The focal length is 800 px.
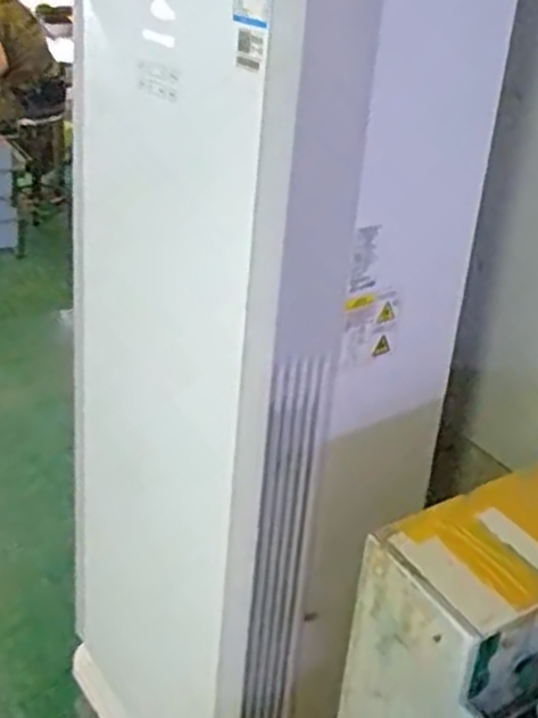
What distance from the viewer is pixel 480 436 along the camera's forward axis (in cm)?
145.5

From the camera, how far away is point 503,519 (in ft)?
2.734

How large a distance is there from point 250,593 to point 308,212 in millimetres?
614

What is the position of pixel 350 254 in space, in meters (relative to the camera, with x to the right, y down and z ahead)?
(0.111, -0.143, 1.055)

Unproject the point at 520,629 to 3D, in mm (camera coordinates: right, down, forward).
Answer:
(229, 239, 755)

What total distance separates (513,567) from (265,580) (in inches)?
22.80

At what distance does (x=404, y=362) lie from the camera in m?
1.232

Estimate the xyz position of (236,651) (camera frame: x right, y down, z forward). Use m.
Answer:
(-0.047, 0.451, 1.368)

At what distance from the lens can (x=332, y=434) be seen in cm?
121.4

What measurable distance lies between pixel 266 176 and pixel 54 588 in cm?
177.7

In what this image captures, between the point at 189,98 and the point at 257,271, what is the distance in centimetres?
28.6

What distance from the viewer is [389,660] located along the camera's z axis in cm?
82.5

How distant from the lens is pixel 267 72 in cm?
94.0

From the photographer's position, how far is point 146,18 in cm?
112.3

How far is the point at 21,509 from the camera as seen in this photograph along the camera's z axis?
281.5 centimetres

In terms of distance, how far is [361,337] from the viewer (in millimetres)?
1136
